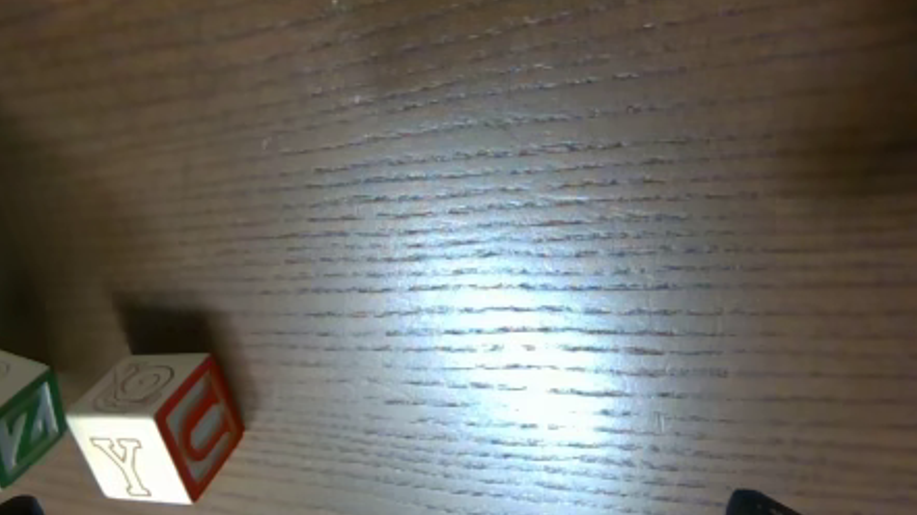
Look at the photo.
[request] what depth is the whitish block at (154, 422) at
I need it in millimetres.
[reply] 163 mm or so.
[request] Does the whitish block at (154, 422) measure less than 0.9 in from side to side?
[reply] no
